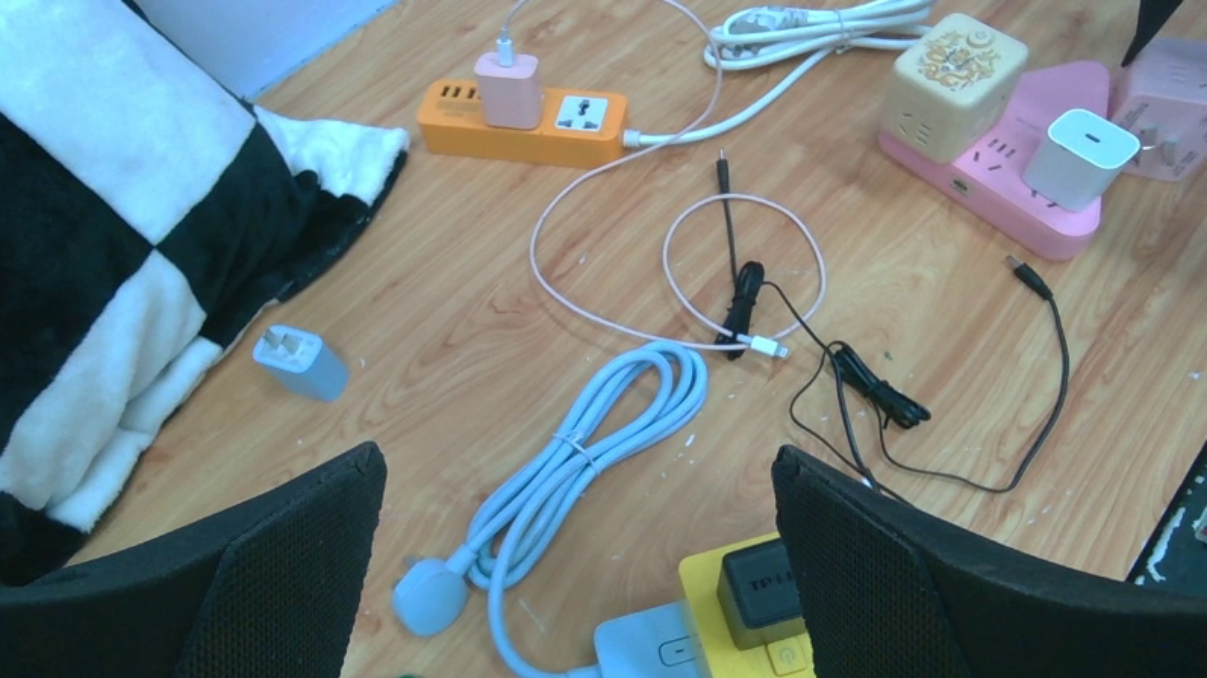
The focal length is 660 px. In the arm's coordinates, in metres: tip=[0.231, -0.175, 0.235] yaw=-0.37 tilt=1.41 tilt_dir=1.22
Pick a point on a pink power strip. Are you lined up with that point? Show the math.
Pink power strip: pixel (1006, 152)
Going straight down, the gripper lands at: (629, 612)
Gap right in the image ~ 0.248 m
Gap up in the image ~ 0.274 m
Image right, in the arm's axes = (cos(yaw), sin(yaw)) = (cos(-0.37), sin(-0.37)) = (0.932, -0.362)
Image up, in the arm's axes = (-sin(yaw), cos(yaw)) = (0.362, 0.932)
Move = gap right * image right + gap up * image up = 0.248 * (0.932, -0.362) + 0.274 * (0.362, 0.932) = (0.330, 0.166) m
Goal = tip + move = (0.231, -0.175) + (0.330, 0.166) = (0.561, -0.009) m
Length of the move = sqrt(0.330**2 + 0.166**2) = 0.369 m
Lined up (within 0.02 m)? 0.369 >= 0.02, so no
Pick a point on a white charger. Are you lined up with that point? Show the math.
White charger: pixel (1082, 156)
Going straight down, the gripper lands at: (629, 612)
Gap right in the image ~ 0.259 m
Gap up in the image ~ 0.228 m
Image right, in the arm's axes = (cos(yaw), sin(yaw)) = (cos(-0.37), sin(-0.37)) = (0.932, -0.362)
Image up, in the arm's axes = (-sin(yaw), cos(yaw)) = (0.362, 0.932)
Move = gap right * image right + gap up * image up = 0.259 * (0.932, -0.362) + 0.228 * (0.362, 0.932) = (0.324, 0.119) m
Goal = tip + move = (0.231, -0.175) + (0.324, 0.119) = (0.555, -0.056) m
Length of the move = sqrt(0.324**2 + 0.119**2) = 0.345 m
Lined up (within 0.02 m)? 0.345 >= 0.02, so no
